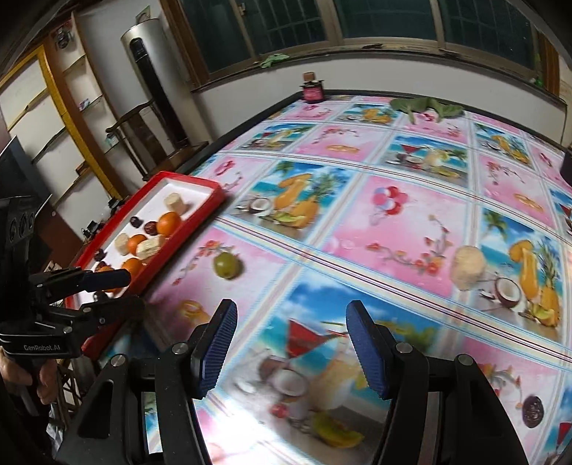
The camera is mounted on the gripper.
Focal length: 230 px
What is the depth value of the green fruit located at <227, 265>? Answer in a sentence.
Seen from the camera, the green fruit located at <227, 265> lies at a depth of 20.8 centimetres.
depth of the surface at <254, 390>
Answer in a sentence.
The depth at the surface at <254, 390> is 13.5 centimetres.
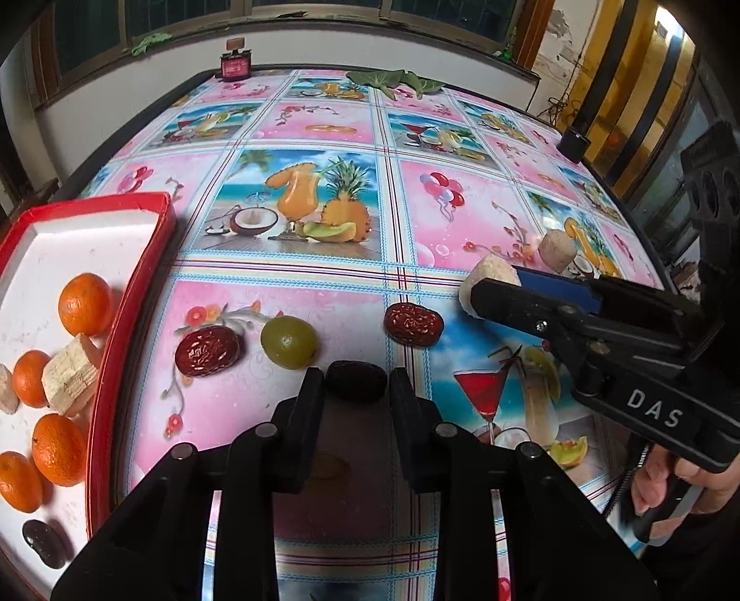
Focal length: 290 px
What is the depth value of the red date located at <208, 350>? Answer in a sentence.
Seen from the camera, the red date located at <208, 350> lies at a depth of 11.3 centimetres.
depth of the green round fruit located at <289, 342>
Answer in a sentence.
The depth at the green round fruit located at <289, 342> is 12.0 centimetres.
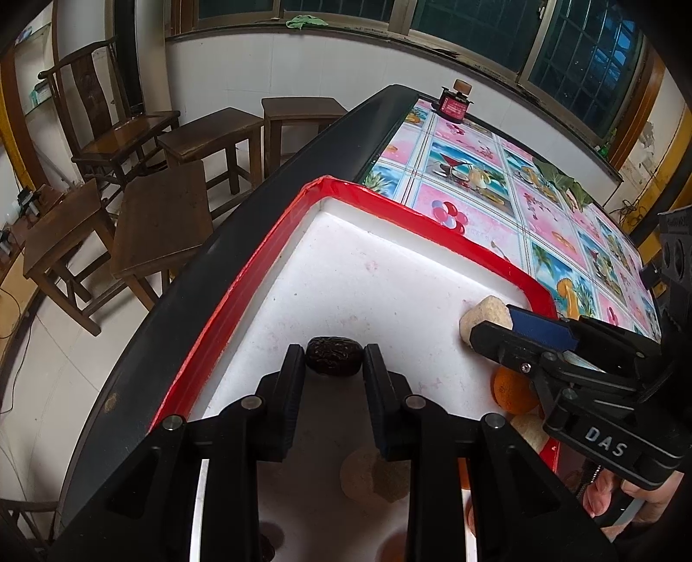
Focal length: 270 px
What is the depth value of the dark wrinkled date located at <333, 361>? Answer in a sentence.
Seen from the camera, the dark wrinkled date located at <333, 361> lies at a depth of 11.6 centimetres.
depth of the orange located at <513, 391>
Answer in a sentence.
The depth at the orange located at <513, 391> is 11.8 centimetres.
